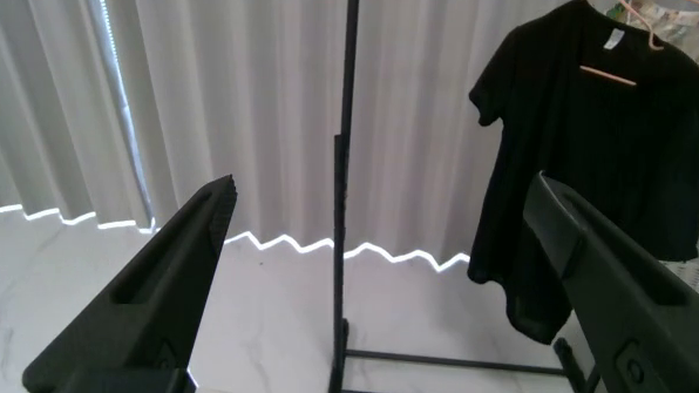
- which is nearer, the spot at <298, 357> or the spot at <318, 243>
A. the spot at <298, 357>
B. the spot at <318, 243>
- A
- Of the spot at <367, 266> and the spot at <515, 18>, which lies nearer to the camera?
A. the spot at <515, 18>
B. the spot at <367, 266>
- A
- What's the depth of the spot at <40, 24> in this frame?
A. 0.81 m
B. 1.28 m
- B
- If I'm looking through this camera, how far away is the spot at <239, 86>?
A. 1.33 m
B. 0.92 m
- A
- Is the spot at <289, 119> more distant from the camera than 0.59 m?
A. Yes
B. No
- A
- Any idea how far the spot at <515, 18> is from the spot at <298, 357>?
A. 0.68 m
B. 1.24 m
C. 0.37 m
- B
